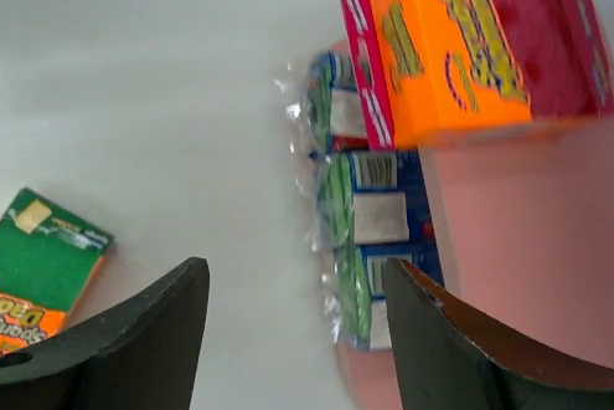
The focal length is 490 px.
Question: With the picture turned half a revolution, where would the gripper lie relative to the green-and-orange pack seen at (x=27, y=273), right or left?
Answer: left

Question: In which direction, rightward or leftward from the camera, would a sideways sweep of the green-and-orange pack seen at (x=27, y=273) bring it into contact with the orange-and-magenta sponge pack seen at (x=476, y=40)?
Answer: rightward

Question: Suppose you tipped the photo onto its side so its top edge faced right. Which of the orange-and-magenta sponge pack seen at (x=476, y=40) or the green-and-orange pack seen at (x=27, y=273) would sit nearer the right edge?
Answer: the orange-and-magenta sponge pack

